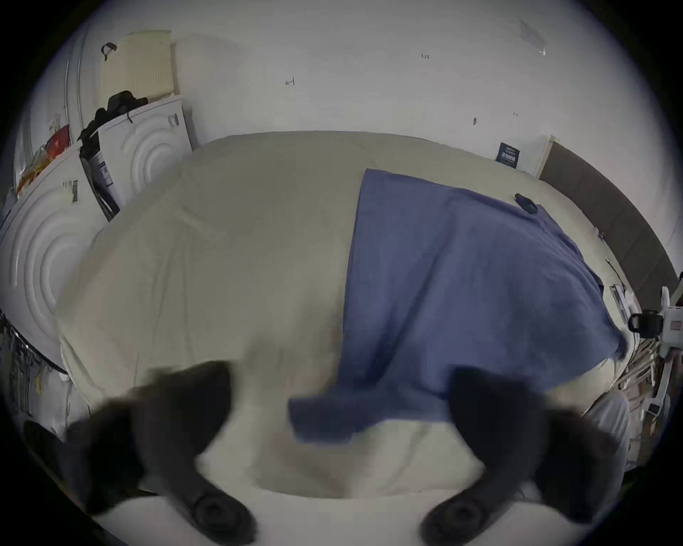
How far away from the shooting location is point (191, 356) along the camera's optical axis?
167mm

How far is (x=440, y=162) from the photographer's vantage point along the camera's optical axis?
54.2 cm

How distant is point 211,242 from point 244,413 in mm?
242

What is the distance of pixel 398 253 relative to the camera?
25.5cm

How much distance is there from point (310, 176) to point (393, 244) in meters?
0.25

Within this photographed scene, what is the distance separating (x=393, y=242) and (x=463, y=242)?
11.2 centimetres

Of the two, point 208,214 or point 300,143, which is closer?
point 208,214

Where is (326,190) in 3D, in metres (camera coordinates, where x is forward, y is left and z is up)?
(0.352, 0.030, 0.154)

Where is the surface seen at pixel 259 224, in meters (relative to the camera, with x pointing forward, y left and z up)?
(0.288, 0.127, 0.077)

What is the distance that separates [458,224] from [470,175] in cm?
36.5

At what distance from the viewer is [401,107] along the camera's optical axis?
75.2 centimetres

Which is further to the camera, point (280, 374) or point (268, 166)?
point (268, 166)

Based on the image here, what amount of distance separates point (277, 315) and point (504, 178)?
0.89 meters

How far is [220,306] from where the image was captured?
203 mm

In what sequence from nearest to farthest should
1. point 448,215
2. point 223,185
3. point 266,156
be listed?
point 448,215 < point 223,185 < point 266,156

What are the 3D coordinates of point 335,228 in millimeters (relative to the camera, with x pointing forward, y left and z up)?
(282, 10, 65)

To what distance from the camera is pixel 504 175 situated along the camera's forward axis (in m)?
0.61

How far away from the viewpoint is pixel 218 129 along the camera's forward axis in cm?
82.2

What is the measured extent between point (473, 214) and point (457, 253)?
0.12 m

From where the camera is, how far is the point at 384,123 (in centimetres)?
82.5

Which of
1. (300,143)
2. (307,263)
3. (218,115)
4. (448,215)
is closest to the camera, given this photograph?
(307,263)

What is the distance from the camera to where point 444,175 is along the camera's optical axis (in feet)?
1.50

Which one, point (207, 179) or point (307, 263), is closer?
point (307, 263)
